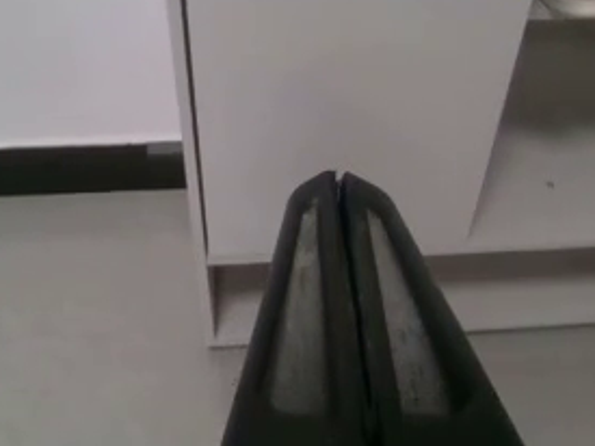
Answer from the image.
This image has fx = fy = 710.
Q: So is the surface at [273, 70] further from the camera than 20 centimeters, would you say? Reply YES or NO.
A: YES
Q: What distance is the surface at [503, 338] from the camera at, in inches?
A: 30.5 inches
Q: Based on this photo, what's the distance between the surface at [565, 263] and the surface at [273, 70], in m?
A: 0.465 meters
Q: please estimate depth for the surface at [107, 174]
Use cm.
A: 89.4 centimeters
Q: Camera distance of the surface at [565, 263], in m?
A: 0.809 meters
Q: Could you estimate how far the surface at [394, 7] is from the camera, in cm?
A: 48.7 centimeters
